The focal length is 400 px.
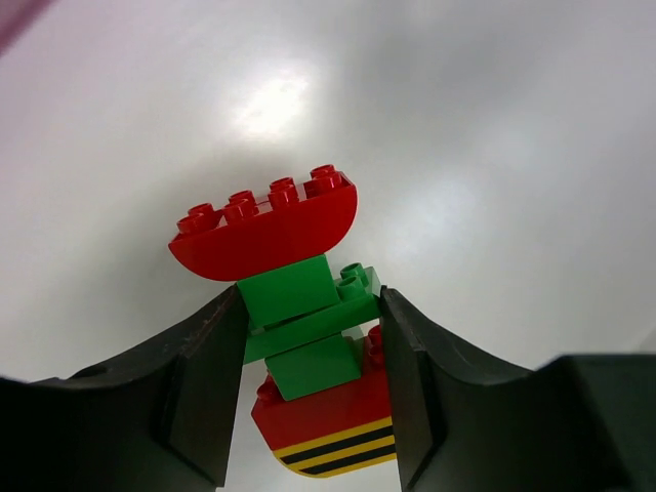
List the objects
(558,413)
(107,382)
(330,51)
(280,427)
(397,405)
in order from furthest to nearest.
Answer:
(330,51), (280,427), (397,405), (107,382), (558,413)

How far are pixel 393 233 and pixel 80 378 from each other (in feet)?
0.506

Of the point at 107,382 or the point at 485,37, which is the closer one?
the point at 107,382

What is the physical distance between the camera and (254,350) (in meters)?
0.143

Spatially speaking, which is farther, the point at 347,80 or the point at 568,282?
the point at 568,282

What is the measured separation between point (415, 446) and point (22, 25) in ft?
0.642

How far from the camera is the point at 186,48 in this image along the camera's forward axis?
0.166 metres

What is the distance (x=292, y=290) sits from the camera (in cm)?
13.6

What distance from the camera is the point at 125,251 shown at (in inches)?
6.99

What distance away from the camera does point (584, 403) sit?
0.117 feet

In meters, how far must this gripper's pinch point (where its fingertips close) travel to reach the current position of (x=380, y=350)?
0.034

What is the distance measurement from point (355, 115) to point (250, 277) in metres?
0.096

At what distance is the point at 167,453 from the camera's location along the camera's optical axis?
75mm

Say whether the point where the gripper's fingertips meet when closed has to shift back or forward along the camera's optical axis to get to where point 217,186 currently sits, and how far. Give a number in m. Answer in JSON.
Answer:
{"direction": "forward", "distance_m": 0.031}

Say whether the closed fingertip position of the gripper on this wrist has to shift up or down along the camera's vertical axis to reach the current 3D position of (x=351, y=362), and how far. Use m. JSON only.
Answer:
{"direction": "down", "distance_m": 0.024}

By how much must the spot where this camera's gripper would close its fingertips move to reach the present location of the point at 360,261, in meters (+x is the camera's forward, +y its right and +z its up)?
(0.051, 0.021, 0.011)

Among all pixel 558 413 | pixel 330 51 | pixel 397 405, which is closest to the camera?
pixel 558 413

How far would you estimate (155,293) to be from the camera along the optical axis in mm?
184

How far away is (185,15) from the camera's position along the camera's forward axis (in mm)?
164

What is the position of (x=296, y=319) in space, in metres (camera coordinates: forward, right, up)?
(0.141, -0.012, -0.025)

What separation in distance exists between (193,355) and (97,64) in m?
0.138

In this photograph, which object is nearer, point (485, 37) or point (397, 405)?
point (397, 405)

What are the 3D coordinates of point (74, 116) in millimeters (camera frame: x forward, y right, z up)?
(163, -106, 53)

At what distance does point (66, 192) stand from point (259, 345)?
0.108m

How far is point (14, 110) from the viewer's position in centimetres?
15.9

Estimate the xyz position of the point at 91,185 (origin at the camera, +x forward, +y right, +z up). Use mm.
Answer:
(170, -102, 26)

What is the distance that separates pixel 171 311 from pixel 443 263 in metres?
0.137
